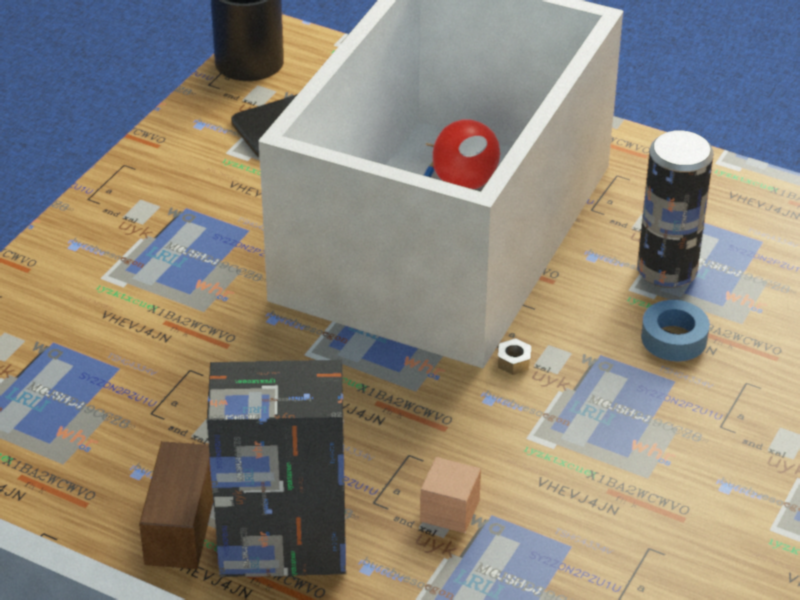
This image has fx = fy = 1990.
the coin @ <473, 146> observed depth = 1.75 m
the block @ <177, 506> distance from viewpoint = 1.45 m
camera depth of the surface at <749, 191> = 1.81 m
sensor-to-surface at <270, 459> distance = 1.38 m
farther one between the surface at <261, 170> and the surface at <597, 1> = the surface at <597, 1>
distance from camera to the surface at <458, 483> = 1.49 m
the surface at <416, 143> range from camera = 1.86 m
